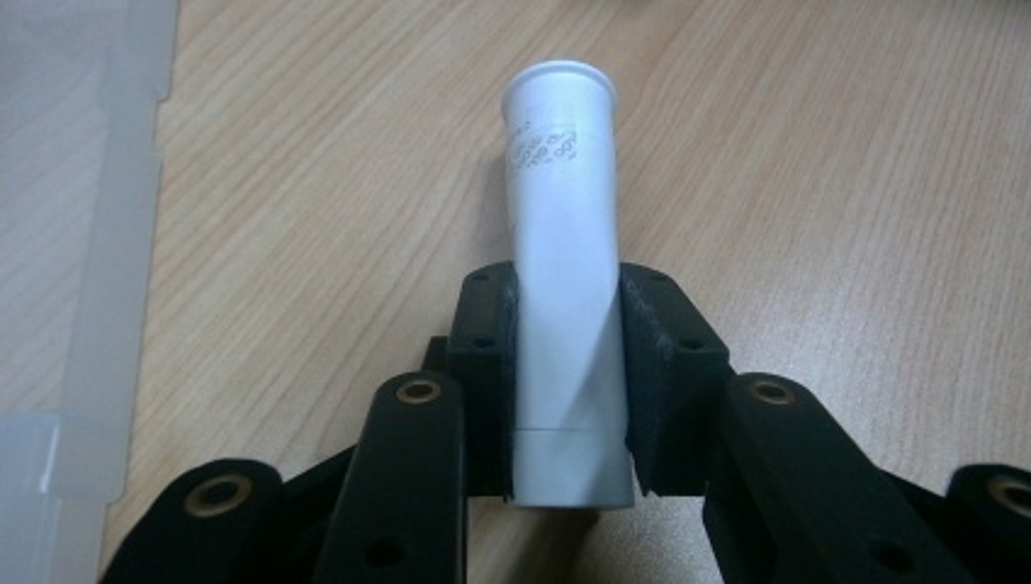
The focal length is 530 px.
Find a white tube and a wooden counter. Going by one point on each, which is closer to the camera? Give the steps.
White tube: at (560, 281), depth ≈ 9.2 cm
Wooden counter: at (825, 183), depth ≈ 13.6 cm
Comparison: 9.2 < 13.6
Closer to the camera: white tube
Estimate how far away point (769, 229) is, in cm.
13.0
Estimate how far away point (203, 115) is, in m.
0.146
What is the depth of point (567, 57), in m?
0.155
